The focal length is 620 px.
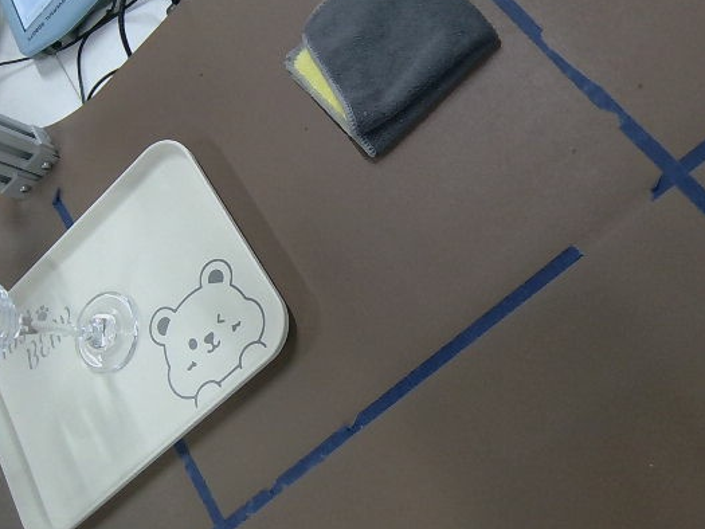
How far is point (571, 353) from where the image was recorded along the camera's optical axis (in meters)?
0.372

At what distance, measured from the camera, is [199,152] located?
0.532 meters

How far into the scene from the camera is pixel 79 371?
1.796 feet

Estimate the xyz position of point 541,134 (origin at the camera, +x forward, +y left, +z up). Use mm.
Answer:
(404, -124, 85)

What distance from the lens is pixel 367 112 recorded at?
44.0 centimetres

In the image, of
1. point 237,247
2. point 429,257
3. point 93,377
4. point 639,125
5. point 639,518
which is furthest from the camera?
point 93,377

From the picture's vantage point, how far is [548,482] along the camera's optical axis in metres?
0.365

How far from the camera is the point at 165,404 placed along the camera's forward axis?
499 mm

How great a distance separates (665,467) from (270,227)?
1.035ft

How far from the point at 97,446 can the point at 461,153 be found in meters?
0.380

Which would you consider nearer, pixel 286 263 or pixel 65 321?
pixel 286 263

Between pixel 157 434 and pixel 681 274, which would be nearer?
pixel 681 274

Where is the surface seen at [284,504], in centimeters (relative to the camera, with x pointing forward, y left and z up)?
(44.0, 4.9, -17.1)

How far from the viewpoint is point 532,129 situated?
1.338 feet

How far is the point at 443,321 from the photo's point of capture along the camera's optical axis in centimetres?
41.2

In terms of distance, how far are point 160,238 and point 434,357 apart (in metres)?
0.262

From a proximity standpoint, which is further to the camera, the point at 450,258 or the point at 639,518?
the point at 450,258

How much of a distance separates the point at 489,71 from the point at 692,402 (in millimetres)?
248

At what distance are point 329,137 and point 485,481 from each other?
27.1 cm

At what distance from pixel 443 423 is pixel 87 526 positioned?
0.322 meters

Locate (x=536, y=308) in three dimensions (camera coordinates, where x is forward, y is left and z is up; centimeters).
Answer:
(38.6, -11.6, -2.7)

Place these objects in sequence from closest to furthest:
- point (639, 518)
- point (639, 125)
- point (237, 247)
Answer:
1. point (639, 518)
2. point (639, 125)
3. point (237, 247)

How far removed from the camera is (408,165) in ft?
1.454
